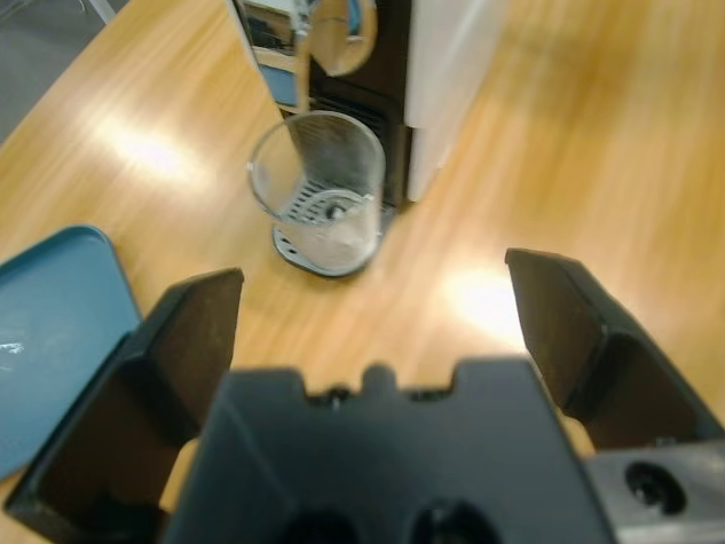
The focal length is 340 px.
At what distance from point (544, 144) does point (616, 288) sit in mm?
141

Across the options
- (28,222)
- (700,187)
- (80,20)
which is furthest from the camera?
(80,20)

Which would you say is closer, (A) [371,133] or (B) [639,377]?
(B) [639,377]

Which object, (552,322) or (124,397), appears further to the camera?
(552,322)

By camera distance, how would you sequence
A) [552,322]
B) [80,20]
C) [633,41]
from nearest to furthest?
[552,322], [633,41], [80,20]

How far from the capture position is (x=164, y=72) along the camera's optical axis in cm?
37.0

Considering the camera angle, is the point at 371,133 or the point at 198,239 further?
the point at 198,239

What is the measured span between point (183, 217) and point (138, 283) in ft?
0.226

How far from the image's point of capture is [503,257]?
279 mm

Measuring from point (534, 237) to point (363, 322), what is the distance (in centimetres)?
15.9

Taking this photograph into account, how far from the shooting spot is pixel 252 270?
28.9cm

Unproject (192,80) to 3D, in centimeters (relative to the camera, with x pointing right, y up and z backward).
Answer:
(-17.3, 19.5, -36.3)

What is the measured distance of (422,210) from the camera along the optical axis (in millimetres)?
298

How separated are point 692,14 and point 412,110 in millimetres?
426

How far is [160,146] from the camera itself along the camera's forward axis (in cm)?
33.8

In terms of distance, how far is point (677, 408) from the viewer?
0.057 m

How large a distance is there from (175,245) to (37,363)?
0.469 feet

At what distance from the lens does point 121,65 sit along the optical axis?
0.378 m

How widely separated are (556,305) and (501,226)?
0.213 meters

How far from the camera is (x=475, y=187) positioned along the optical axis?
301 mm

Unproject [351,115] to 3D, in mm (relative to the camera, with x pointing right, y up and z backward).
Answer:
(-6, 88, -198)

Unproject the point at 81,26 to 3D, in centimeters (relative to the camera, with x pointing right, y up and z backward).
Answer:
(-124.3, 108.6, -154.1)

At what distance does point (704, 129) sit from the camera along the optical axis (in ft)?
1.000
